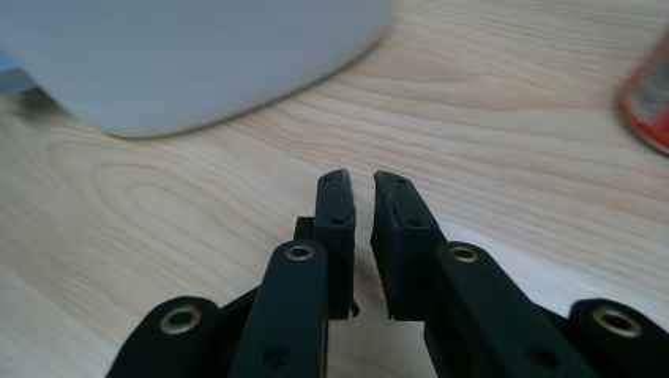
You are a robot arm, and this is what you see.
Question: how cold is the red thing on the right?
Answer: can't tell temperature from a photo

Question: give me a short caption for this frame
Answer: Black gripper over a light wood-grain surface

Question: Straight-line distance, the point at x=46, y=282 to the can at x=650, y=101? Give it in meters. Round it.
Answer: 0.23 m

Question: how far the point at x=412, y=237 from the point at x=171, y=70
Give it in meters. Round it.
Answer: About 0.13 m apart.

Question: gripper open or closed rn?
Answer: slightly open, small gap between the fingers

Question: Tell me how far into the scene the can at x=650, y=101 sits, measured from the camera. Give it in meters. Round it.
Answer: I'd estimate 0.13 m.

